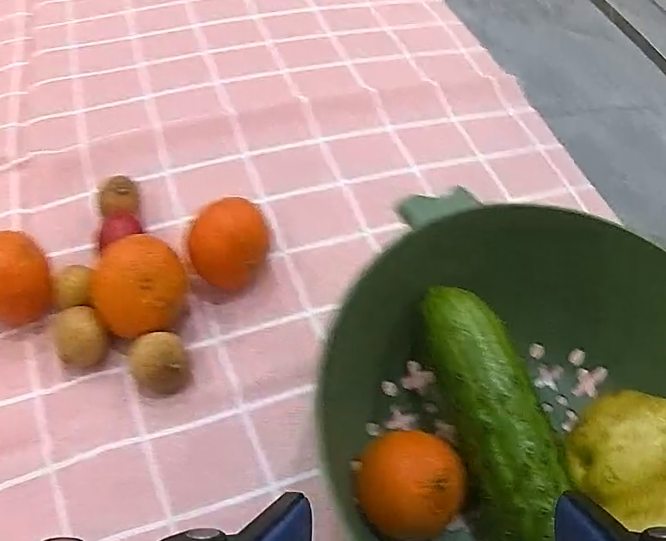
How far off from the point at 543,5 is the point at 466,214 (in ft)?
4.337

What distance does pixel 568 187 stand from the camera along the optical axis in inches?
15.44

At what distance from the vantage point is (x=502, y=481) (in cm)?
23.0

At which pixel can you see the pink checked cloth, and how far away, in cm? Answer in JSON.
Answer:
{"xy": [86, 37], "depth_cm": 44.2}

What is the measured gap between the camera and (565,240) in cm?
27.4

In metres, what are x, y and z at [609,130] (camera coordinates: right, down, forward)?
(0.501, -0.273, 1.095)

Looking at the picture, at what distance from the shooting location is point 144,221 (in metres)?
0.341

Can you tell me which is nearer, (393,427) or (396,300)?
(396,300)

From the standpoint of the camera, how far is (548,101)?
112.3 centimetres

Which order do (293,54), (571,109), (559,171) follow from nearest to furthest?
(559,171)
(293,54)
(571,109)

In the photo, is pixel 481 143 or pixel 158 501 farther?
pixel 481 143

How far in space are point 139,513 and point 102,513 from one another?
17 mm

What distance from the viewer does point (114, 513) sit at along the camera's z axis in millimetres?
247

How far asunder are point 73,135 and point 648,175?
0.973 m

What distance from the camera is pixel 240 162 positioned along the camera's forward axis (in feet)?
1.222

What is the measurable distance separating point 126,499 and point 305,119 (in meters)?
0.252

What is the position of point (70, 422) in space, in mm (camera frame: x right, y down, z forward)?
(-121, 65, 269)

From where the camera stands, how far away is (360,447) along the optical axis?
254 mm

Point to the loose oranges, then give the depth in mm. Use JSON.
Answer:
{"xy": [142, 286], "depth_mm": 274}
